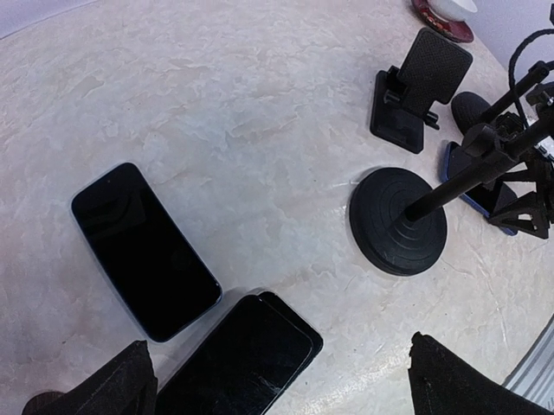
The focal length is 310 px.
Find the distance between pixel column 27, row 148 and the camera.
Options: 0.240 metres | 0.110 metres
0.240 metres
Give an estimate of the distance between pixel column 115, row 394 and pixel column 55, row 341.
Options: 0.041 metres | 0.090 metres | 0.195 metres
0.195 metres
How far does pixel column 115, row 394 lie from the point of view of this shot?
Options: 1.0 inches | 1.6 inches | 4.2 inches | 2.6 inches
2.6 inches
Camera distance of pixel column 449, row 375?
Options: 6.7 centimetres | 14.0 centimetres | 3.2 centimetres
6.7 centimetres
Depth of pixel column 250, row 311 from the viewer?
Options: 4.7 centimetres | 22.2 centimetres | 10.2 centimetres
22.2 centimetres
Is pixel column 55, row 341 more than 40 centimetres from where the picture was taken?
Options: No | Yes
No
